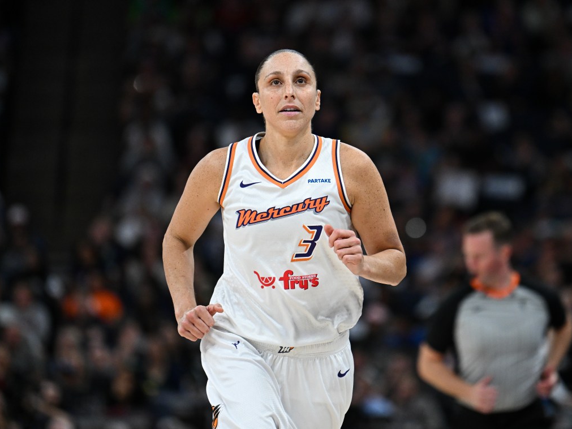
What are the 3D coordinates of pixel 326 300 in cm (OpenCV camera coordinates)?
(23, 49, 994)

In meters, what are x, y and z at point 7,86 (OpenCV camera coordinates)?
(-5.95, -2.74, 37.09)

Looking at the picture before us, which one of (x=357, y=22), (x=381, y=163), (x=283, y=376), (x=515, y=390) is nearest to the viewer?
(x=283, y=376)

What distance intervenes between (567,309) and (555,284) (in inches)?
515

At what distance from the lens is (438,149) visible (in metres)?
33.0

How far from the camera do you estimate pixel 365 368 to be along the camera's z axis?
2562cm

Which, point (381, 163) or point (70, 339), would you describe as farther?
point (381, 163)

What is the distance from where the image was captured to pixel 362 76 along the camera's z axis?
113 ft

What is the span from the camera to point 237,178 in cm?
1020

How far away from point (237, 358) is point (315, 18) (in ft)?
92.4

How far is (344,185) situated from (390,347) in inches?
655

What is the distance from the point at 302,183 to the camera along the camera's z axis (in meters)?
9.99

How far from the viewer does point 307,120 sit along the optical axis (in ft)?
33.9

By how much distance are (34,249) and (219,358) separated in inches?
770

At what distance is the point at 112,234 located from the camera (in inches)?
1169

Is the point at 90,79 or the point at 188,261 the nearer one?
the point at 188,261

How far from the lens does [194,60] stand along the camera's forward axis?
1375 inches

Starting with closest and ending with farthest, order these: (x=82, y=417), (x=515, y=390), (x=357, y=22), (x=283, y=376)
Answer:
(x=283, y=376) → (x=515, y=390) → (x=82, y=417) → (x=357, y=22)

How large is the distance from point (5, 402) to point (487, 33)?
18039 millimetres

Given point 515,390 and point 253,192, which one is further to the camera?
point 515,390

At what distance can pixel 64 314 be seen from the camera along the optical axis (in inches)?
1065

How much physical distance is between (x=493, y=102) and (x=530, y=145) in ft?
7.04

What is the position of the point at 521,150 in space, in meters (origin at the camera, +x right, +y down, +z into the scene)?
(4.40, -1.19, 32.33)
